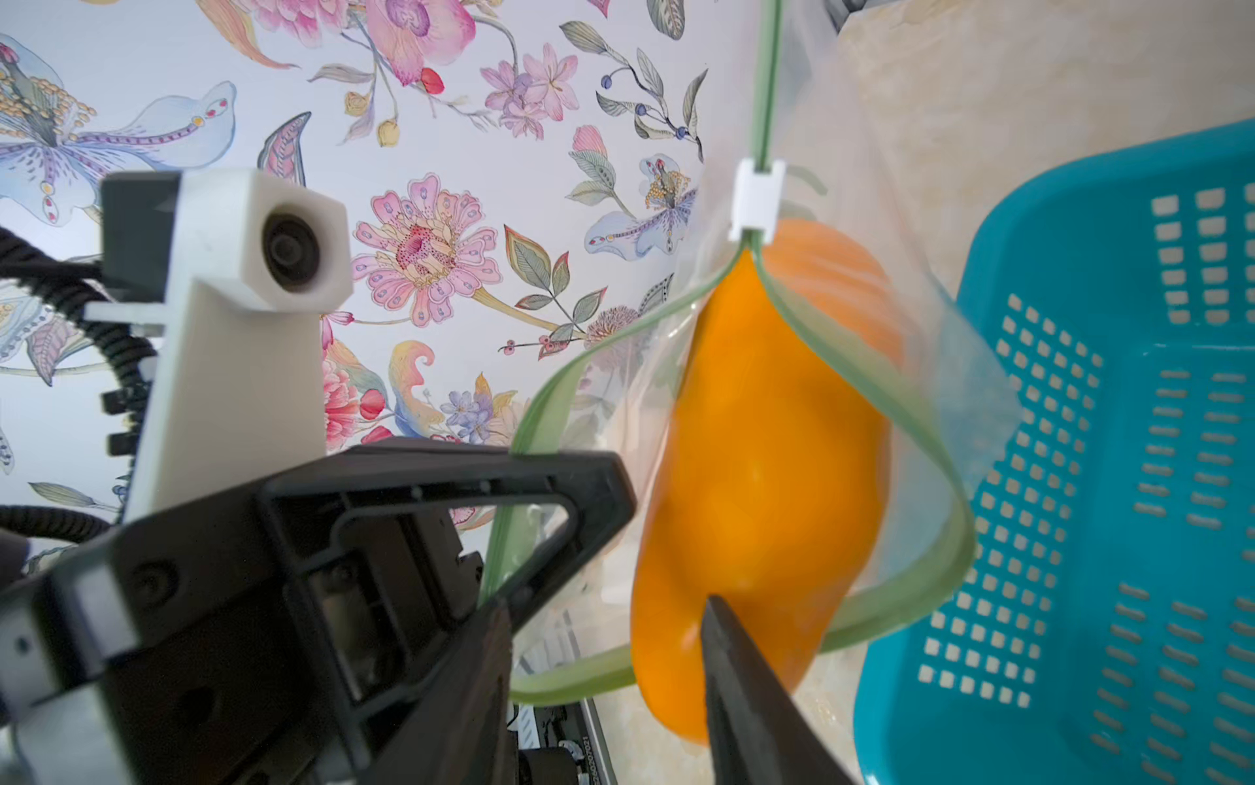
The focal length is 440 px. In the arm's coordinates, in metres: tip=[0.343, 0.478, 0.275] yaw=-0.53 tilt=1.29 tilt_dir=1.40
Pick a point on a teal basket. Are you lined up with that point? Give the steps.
Teal basket: pixel (1078, 672)
Spot straight below the gripper: (649, 632)
Error right in the picture ≈ 0.034 m
Error up in the picture ≈ 0.008 m (as if seen from straight overhead; perspective puts the point's pixel below the landing spot)
Picture right, in the arm's axes = (cos(yaw), sin(yaw)) = (cos(-0.53), sin(-0.53)) = (0.863, -0.506)
Picture up, in the arm's axes = (-sin(yaw), cos(yaw)) = (0.506, 0.863)
Move = error right × picture right + error up × picture up = 0.034 × (0.863, -0.506) + 0.008 × (0.506, 0.863) = (0.033, -0.010) m
Target = tip + move = (0.343, 0.478) + (0.033, -0.010) = (0.376, 0.468) m
Length of the move = √(0.033² + (-0.010)²) = 0.034 m
Lined up (within 0.02 m)? 0.034 ≥ 0.02, so no
